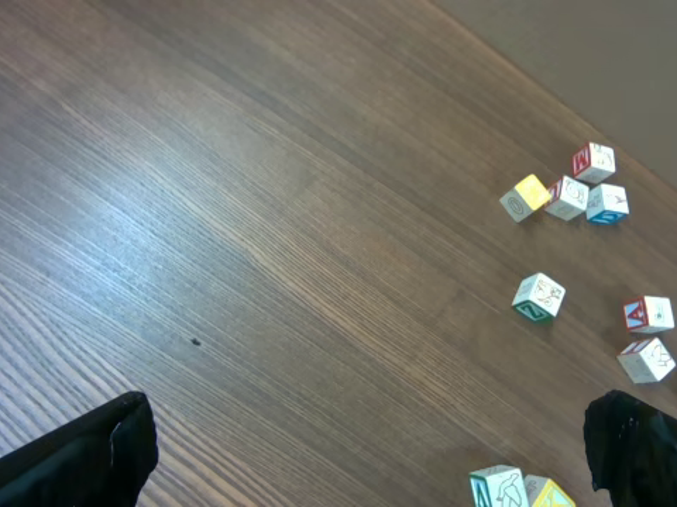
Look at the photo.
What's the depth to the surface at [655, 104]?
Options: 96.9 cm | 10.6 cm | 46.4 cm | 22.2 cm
46.4 cm
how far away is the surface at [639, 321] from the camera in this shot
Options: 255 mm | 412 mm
412 mm
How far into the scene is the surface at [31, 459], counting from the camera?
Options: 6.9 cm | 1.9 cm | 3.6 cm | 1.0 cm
6.9 cm
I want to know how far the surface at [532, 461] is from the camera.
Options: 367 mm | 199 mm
367 mm
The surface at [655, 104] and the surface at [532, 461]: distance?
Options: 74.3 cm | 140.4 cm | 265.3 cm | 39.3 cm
39.3 cm
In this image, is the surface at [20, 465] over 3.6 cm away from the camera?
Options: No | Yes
Yes
